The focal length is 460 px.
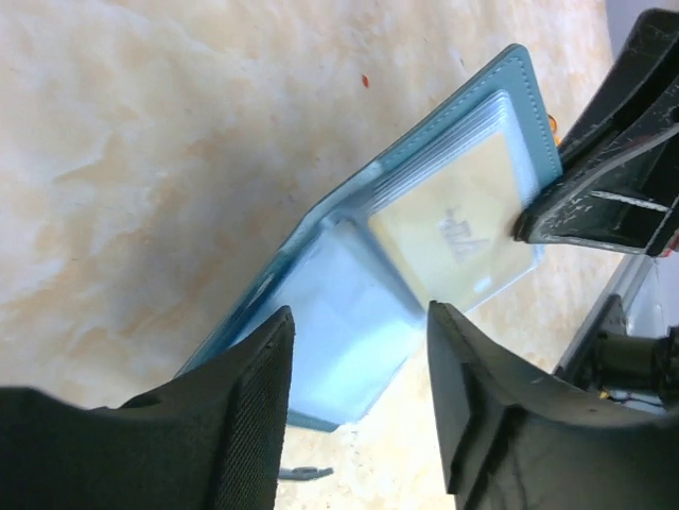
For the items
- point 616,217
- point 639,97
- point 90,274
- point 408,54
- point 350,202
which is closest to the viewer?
point 350,202

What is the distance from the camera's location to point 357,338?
18.7 centimetres

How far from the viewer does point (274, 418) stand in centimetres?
11.9

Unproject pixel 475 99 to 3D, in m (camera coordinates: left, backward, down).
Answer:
(-0.043, -0.143, -0.049)

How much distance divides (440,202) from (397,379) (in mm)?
156

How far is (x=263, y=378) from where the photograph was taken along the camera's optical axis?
10.7 centimetres

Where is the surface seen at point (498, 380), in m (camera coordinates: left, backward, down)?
(-0.030, -0.085, 0.024)

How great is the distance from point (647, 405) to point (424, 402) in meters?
0.32

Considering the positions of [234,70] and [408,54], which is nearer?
[234,70]

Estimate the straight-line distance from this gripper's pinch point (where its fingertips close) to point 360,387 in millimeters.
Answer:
74

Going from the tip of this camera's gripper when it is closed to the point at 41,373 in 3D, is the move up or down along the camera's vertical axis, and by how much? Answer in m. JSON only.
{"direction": "down", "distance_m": 0.021}

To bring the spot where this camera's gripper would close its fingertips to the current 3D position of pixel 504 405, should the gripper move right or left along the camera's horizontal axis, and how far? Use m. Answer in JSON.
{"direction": "right", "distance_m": 0.019}

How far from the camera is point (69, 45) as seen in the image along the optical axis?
0.545 ft

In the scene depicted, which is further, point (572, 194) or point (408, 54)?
point (408, 54)

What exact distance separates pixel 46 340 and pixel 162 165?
0.250 feet

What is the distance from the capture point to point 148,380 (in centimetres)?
18.4

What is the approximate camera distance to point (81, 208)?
6.63 inches

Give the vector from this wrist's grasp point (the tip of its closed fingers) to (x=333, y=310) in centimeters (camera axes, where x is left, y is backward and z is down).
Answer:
(1.1, -2.2, 0.1)

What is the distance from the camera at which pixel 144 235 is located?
183 millimetres

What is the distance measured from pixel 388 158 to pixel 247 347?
0.244 ft

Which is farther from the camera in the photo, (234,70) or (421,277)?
(234,70)

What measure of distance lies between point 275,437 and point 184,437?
63mm

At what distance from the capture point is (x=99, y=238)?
0.17 metres

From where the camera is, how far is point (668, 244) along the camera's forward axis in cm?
20.5

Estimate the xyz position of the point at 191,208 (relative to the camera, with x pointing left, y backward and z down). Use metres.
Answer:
(0.062, -0.196, -0.019)

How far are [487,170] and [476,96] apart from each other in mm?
28

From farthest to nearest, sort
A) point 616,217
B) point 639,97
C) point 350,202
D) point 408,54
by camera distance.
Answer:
point 408,54 → point 616,217 → point 639,97 → point 350,202
